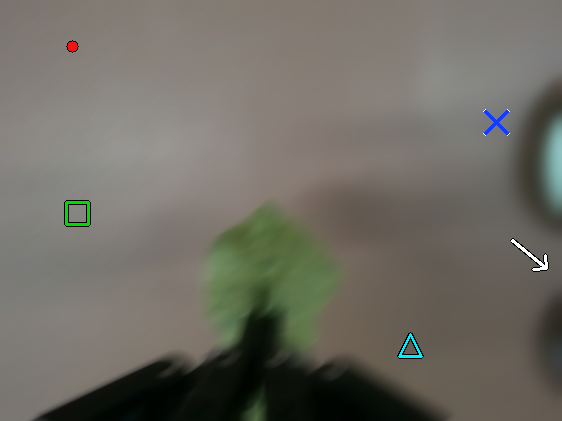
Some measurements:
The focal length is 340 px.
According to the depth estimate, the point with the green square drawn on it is 37.3 centimetres from the camera.
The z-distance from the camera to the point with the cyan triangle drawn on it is 40.9 centimetres.
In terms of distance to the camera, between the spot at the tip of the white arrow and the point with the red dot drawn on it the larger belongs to the spot at the tip of the white arrow.
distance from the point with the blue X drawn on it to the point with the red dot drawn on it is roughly 44.2 centimetres
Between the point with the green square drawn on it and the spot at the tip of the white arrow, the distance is 53.5 centimetres.
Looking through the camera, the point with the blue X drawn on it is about 35.5 centimetres away.
